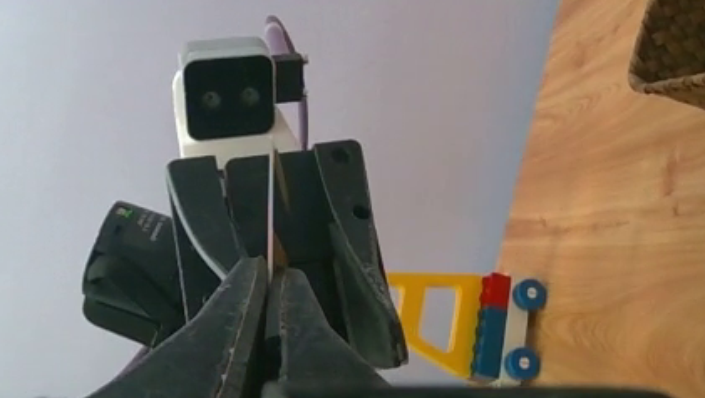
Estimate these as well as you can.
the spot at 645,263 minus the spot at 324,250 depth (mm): 221
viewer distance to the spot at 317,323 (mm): 104
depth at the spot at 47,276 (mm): 811
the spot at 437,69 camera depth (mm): 881
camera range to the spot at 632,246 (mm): 531
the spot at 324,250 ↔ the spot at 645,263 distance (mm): 307
